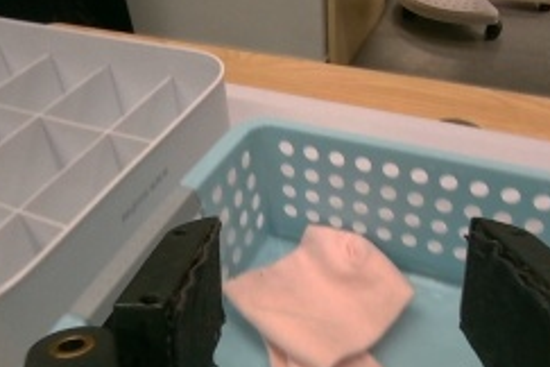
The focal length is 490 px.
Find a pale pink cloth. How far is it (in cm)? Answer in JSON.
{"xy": [324, 300], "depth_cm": 26.8}
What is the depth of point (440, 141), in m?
0.387
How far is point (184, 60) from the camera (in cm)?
35.4
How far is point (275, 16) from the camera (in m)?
1.533
